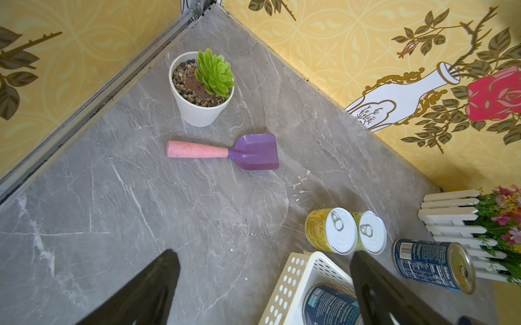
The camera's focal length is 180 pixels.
> The potted succulent at (x=199, y=73): offset from the fingertips, in the hand frame?
a) 3.3 in to the right; 2.8 in down; 8.1 in forward
b) 3.3 in to the left; 2.8 in down; 8.1 in forward
c) 3.3 in to the right; 2.8 in up; 8.1 in forward
d) 3.3 in to the left; 2.8 in up; 8.1 in forward
d
> Which is nearer the fingertip pads, the basket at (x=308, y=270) or the pink-handled purple scoop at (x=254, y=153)?
a) the pink-handled purple scoop
b) the basket
b
> In gripper-forward terms, how far away is the pink handle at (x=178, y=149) from the tips?
a) 7.7 in
b) 5.1 in
a
> The pink handle sideways from the fingers: how far?
a) 5.1 in to the right
b) 5.1 in to the left
b
